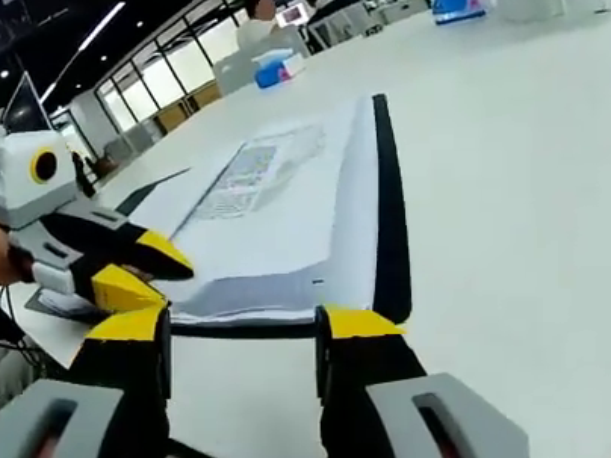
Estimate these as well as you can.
the spot at pixel <300, 336> compared to the spot at pixel <76, 47>, nearer ... the spot at pixel <300, 336>
the spot at pixel <412, 102> vs the spot at pixel <253, 304> closest ... the spot at pixel <253, 304>
closest between the spot at pixel <238, 97> and the spot at pixel <446, 182> ... the spot at pixel <446, 182>
the spot at pixel <209, 280> depth ... 19.9 centimetres
d(the spot at pixel <300, 336>, the spot at pixel <412, 102>) ... 26.6 centimetres
3D distance between the spot at pixel <446, 182> and the spot at pixel <76, 47> ... 569.8 centimetres
